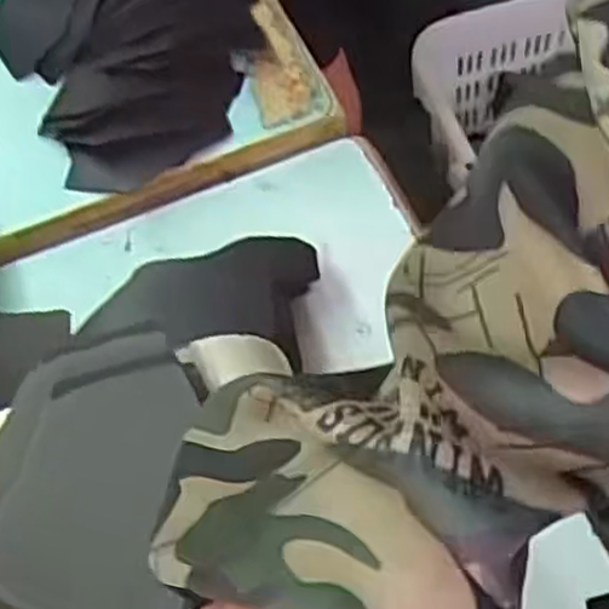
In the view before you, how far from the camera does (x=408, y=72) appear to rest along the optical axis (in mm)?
1390

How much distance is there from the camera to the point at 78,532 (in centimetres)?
36.1

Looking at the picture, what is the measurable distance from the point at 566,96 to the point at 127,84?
44.3 cm

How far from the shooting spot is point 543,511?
0.704 ft

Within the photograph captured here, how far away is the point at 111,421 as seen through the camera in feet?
1.25

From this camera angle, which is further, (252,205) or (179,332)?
(252,205)

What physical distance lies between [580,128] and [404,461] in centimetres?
12.4

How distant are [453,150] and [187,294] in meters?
0.77

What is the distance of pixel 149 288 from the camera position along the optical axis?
0.55 m

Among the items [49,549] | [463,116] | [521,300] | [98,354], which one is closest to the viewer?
[521,300]

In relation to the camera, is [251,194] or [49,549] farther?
[251,194]

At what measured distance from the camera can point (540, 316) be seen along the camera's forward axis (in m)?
0.25

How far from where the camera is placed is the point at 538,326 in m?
0.24

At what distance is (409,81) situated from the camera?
140.6cm

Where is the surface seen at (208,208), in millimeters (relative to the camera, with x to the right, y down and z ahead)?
(-72, -71, 662)

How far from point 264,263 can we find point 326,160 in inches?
5.56

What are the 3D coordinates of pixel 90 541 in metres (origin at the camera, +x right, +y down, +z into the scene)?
(-0.089, 0.099, 0.359)

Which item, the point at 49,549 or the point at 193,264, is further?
the point at 193,264

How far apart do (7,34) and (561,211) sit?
63.8 centimetres

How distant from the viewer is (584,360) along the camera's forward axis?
23.8 centimetres

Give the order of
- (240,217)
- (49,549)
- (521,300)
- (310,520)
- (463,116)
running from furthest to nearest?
(463,116) > (240,217) > (49,549) > (521,300) > (310,520)

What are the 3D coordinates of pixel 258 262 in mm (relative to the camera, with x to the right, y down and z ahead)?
(-29, -27, 563)

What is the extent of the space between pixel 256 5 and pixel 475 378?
1.917 ft
